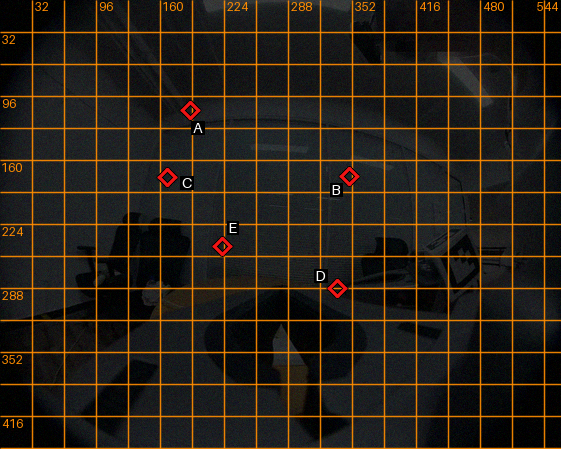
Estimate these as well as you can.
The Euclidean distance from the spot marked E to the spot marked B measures 53.3 inches.
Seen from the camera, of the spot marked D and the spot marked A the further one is the spot marked A.
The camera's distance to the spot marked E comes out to 43.8 inches.
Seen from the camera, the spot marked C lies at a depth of 46.2 inches.
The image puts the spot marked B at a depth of 45.2 inches.
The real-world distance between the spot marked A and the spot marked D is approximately 105.9 inches.
